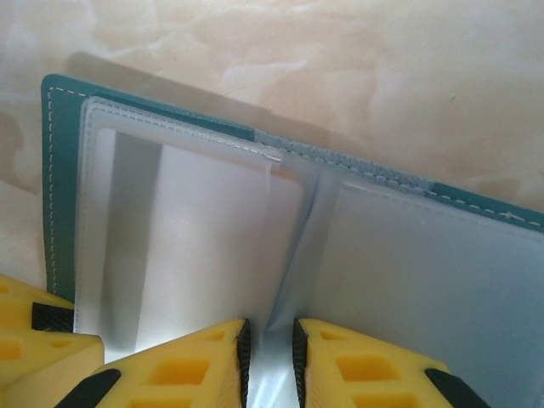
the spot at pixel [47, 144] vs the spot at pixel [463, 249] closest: the spot at pixel [463, 249]
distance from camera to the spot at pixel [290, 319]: 8.7 cm
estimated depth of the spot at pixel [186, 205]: 8.5 cm
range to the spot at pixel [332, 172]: 7.8 cm
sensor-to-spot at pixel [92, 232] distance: 9.5 cm
